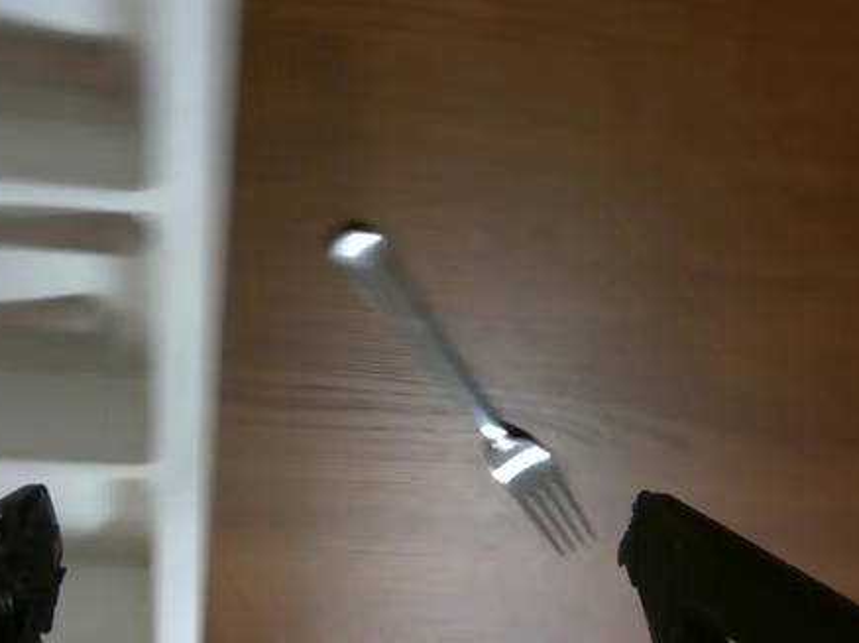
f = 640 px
Along the gripper's pointing direction, would the fork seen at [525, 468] lie beyond a 70 mm advance?
yes
Is the fork found on the right side of the jaws from the camera's view?
yes
